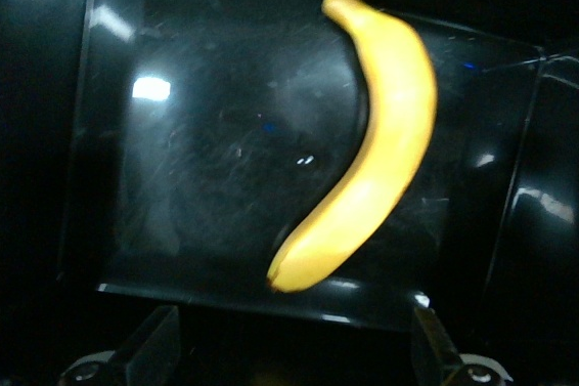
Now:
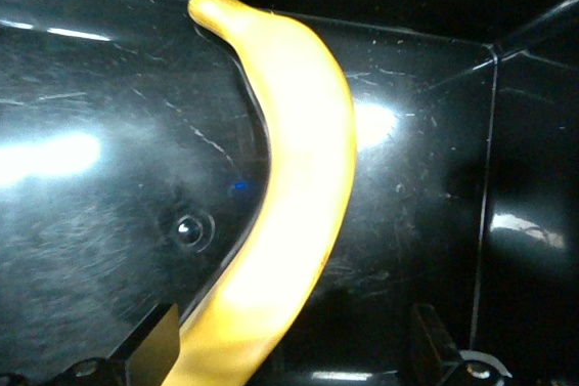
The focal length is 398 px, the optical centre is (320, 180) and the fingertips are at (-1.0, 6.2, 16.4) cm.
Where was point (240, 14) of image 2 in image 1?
[363, 14]
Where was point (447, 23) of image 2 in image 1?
[511, 28]
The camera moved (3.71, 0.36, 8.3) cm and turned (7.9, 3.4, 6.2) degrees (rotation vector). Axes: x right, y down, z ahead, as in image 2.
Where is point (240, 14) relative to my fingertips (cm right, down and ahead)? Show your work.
Match in image 1: (363, 14)
Lens distortion: small
Without the rotation = (363, 14) rotated by (-7.9, -3.4, -6.2) degrees = (323, 73)
Shift in x = 323 - 240 = 83 px
Pixels from centre = 323 - 320 = 3 px
Depth = (focal length × move right - pixels from centre × move ahead) / shift = (398 × 3.71 - 3 × 8.3) / 83 = (1476.58 - 24.9) / 83 = 1451.68 / 83 = 17.5 cm
Right of the camera = (x - centre x) × depth / focal length = (240 - 320) × 17.5 / 398 = -3.5 cm
Down from the camera = (y - centre y) × depth / focal length = (14 - 180) × 17.5 / 398 = -7.3 cm
From the fingertips = (right, down, depth) - fingertips = (-3.5, -7.3, 17.5) - (-1.0, 6.2, 16.4) = (-2.5, -13.5, 1.1) cm
Would closing now pinch that exact spot? no
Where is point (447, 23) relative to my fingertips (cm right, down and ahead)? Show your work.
Match in image 1: (511, 28)
Lens distortion: small
Without the rotation = (511, 28) rotated by (-7.9, -3.4, -6.2) degrees = (462, 74)
Shift in y = 74 - 23 = 51 px
Pixels from centre = 74 - 180 = -106 px
Depth = (focal length × move down - pixels from centre × move ahead) / shift = (398 × 0.36 - (-106) × 8.3) / 51 = (143.28 - (-879.8)) / 51 = 1023.08 / 51 = 20.1 cm
Right of the camera = (x - centre x) × depth / focal length = (447 - 320) × 20.1 / 398 = 6.4 cm
Down from the camera = (y - centre y) × depth / focal length = (23 - 180) × 20.1 / 398 = -7.9 cm
From the fingertips = (right, down, depth) - fingertips = (6.4, -7.9, 20.1) - (-1.0, 6.2, 16.4) = (7.4, -14.1, 3.7) cm
Would closing now pinch that exact spot? no
